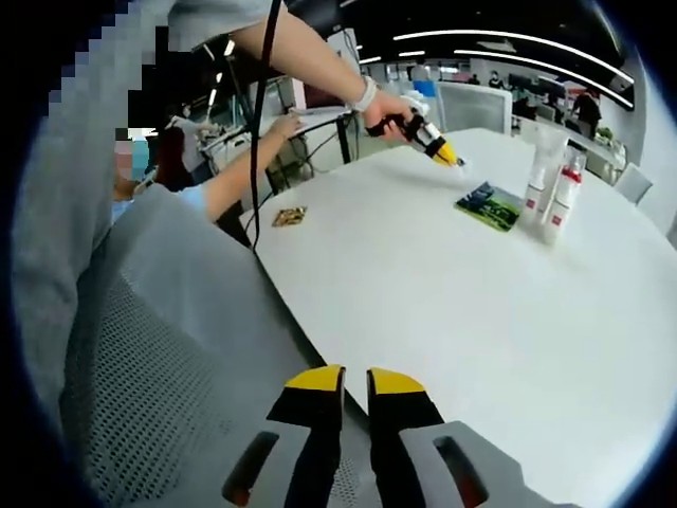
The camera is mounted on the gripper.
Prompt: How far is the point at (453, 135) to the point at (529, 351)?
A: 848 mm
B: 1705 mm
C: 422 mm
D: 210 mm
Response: A

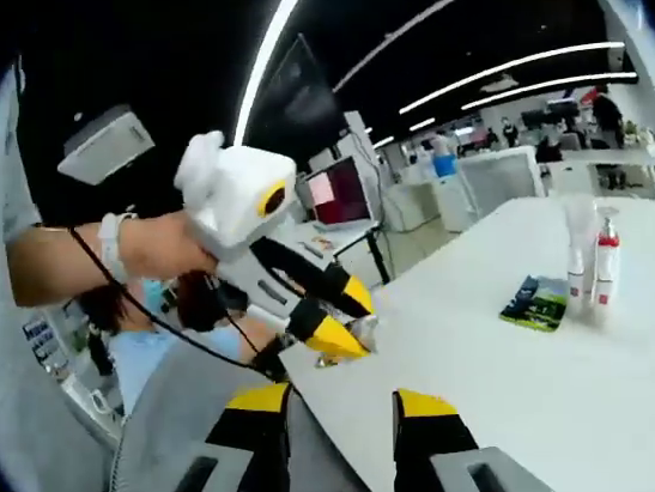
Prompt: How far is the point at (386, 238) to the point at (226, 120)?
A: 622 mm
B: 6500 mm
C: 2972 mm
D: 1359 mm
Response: C

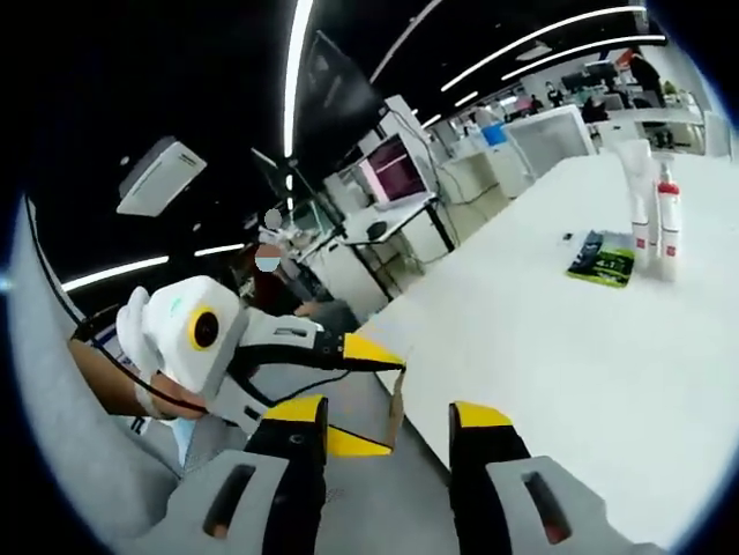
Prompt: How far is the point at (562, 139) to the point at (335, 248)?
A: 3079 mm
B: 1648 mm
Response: B

